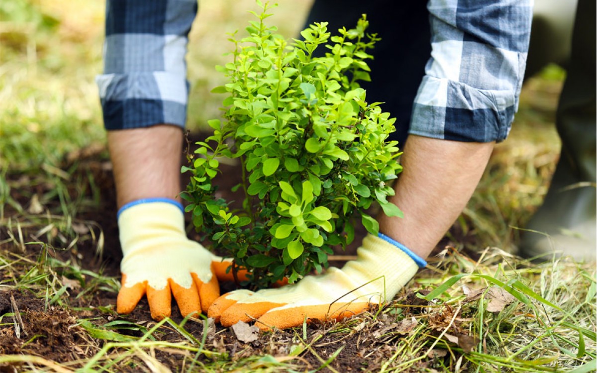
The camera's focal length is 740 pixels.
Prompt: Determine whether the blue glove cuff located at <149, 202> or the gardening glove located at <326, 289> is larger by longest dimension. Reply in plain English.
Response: Measured along its longest side, the larger of the blue glove cuff located at <149, 202> and the gardening glove located at <326, 289> is the gardening glove.

